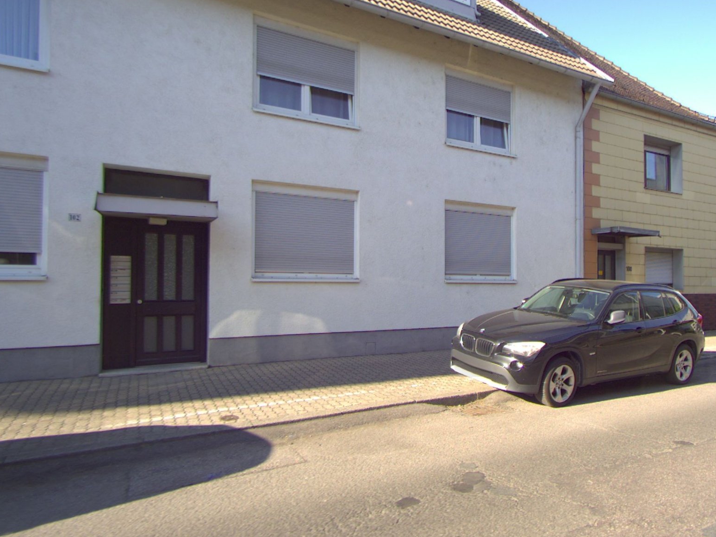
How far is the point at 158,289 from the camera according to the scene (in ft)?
24.5

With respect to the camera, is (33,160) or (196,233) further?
(196,233)

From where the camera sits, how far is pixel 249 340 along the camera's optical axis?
7.68m

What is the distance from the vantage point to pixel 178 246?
758cm

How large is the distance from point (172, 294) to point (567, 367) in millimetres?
6005

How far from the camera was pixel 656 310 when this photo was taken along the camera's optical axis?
23.4 ft

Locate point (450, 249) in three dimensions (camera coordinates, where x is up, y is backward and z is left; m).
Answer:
(0.39, -9.47, -1.96)

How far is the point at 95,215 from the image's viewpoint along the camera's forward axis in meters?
6.23

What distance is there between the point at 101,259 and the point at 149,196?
2217 millimetres

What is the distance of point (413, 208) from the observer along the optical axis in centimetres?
900

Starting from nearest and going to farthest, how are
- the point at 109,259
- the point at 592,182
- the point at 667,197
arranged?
the point at 109,259 < the point at 592,182 < the point at 667,197

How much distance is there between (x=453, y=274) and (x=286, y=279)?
3.55 meters

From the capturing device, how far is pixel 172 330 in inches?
296

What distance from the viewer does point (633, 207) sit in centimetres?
1188

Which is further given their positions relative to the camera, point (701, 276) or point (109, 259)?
point (701, 276)

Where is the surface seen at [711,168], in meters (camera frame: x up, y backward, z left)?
(3.04, -13.57, -11.13)

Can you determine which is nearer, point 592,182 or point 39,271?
point 39,271

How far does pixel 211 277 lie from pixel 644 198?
11.4 meters

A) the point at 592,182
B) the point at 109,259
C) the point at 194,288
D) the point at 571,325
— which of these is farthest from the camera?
the point at 592,182

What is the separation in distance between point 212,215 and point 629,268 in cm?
1068

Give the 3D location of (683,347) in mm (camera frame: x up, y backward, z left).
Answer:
(-1210, -6878, -5185)

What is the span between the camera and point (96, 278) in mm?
7006

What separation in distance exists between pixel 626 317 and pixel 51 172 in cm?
911
